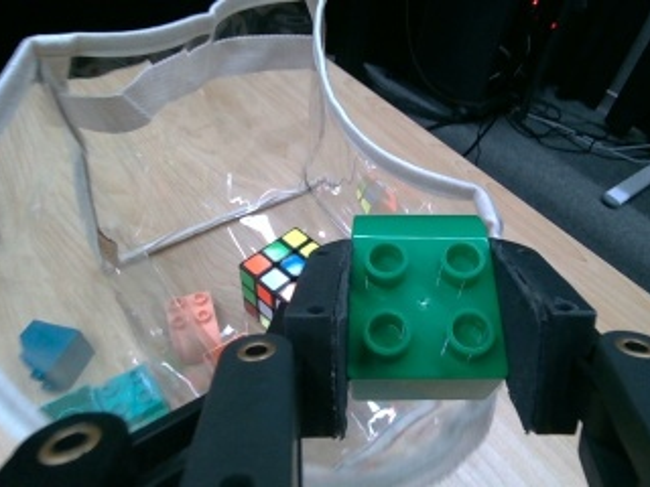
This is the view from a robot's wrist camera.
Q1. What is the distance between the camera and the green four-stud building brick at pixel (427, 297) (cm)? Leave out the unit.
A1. 9.4

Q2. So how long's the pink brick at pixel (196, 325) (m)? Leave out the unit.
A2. 0.053

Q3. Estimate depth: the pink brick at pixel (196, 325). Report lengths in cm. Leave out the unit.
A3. 31.3

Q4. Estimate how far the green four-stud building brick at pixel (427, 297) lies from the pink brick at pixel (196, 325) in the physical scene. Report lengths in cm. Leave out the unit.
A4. 26.5

